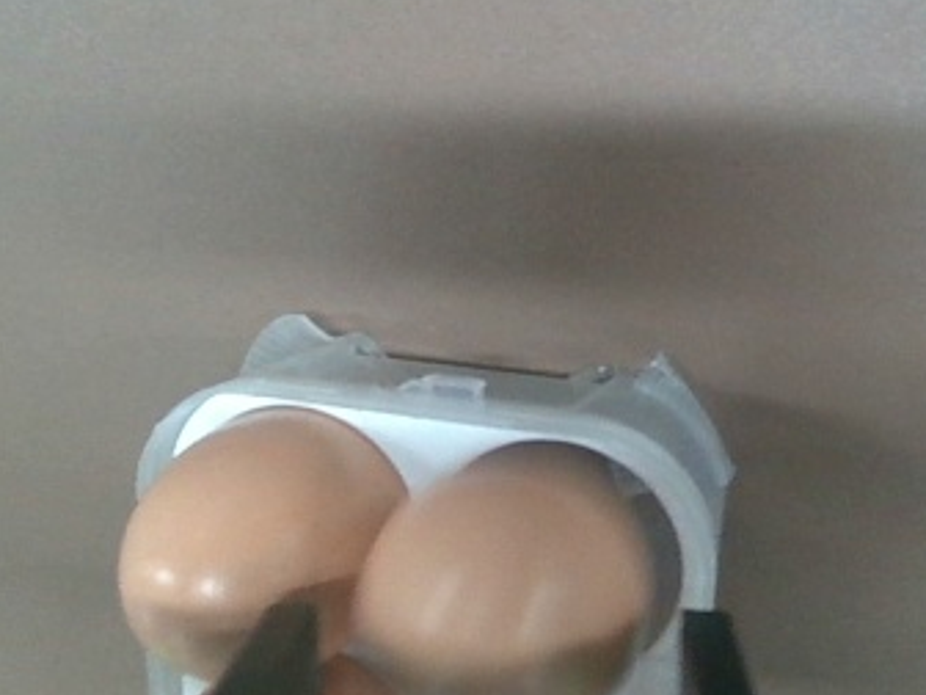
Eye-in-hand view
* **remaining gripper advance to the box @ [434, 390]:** 25 mm
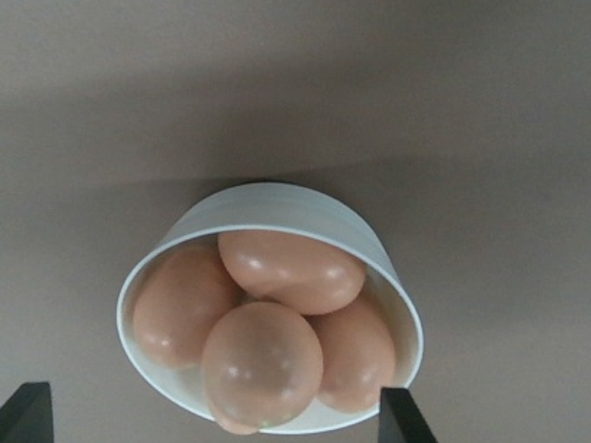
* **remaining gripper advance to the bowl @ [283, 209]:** 39 mm
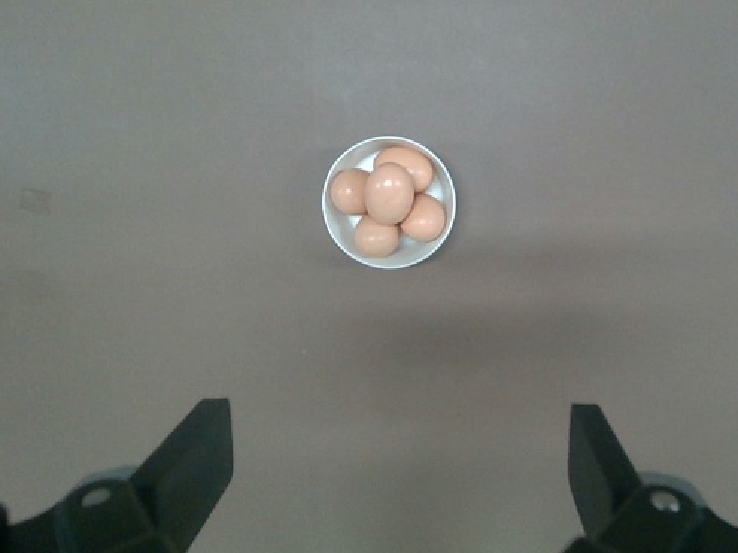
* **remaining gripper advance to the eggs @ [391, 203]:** 346 mm
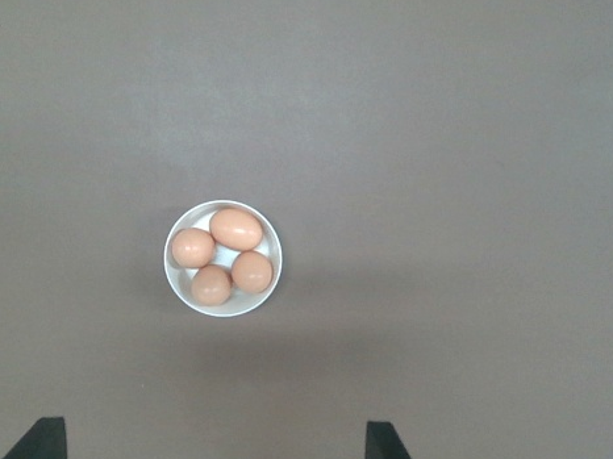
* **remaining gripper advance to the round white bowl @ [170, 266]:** 361 mm
